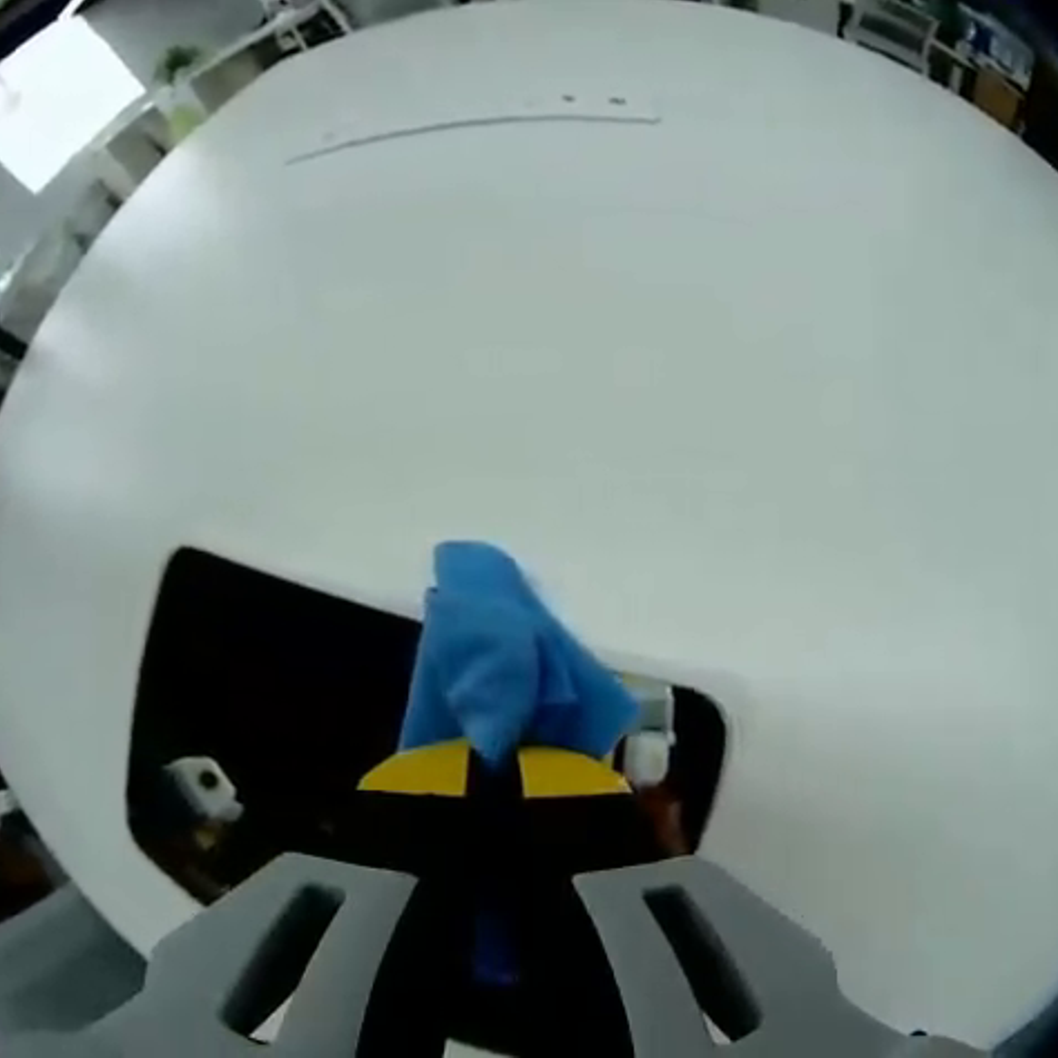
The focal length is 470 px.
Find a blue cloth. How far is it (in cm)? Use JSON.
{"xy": [505, 679], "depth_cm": 10.3}
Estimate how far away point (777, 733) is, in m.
0.11
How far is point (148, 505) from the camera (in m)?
0.20
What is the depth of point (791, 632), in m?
0.12
